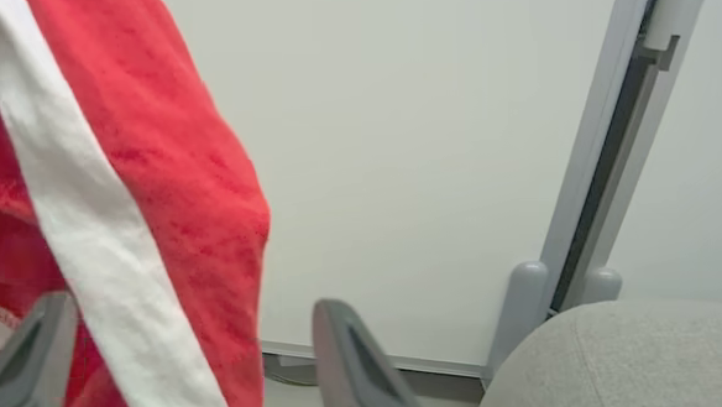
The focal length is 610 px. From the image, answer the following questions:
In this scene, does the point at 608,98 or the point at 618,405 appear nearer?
the point at 618,405

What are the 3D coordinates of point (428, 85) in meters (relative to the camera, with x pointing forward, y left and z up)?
(0.698, -0.066, 0.122)

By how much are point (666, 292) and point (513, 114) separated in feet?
0.970

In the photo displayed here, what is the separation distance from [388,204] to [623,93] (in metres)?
0.258

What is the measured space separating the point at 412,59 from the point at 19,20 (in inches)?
23.33

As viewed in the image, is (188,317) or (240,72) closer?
(188,317)

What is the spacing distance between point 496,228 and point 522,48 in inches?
7.86

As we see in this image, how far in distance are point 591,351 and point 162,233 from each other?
394 mm

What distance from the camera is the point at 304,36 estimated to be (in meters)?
0.671

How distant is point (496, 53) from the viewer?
0.688 metres

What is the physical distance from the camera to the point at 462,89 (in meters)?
0.700

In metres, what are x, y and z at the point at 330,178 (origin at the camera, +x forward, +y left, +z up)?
(0.735, 0.037, 0.029)

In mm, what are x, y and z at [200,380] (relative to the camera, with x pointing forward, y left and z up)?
(134, 36, -41)

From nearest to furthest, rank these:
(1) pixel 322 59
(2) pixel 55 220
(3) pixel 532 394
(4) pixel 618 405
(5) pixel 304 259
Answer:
(2) pixel 55 220, (4) pixel 618 405, (3) pixel 532 394, (1) pixel 322 59, (5) pixel 304 259

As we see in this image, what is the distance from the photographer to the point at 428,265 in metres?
0.782

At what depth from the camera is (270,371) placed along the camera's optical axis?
866mm

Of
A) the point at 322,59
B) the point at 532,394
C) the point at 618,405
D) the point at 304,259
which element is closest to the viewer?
the point at 618,405

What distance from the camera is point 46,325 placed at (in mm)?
84

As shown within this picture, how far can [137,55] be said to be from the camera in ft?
0.428

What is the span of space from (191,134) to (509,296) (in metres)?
0.713

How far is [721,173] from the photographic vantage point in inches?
29.33

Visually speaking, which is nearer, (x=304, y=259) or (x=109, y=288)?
(x=109, y=288)

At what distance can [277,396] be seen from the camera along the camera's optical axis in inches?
32.57
